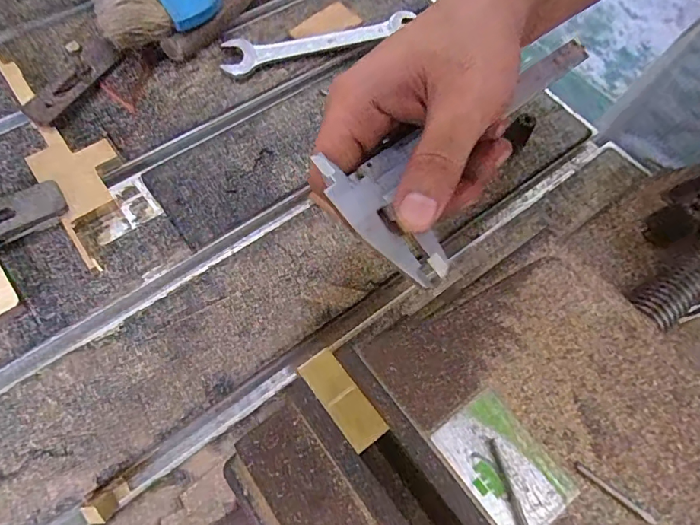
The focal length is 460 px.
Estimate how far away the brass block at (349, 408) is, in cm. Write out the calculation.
Endpoints: (311, 358), (374, 443)
Actual size: about 4.4 cm
Apparent size = sqrt((374 - 311)^2 + (443 - 358)^2) = 106 px
Distance = focal length * actual size / apparent size = 460 * 4.4 / 106 = 19.1 cm
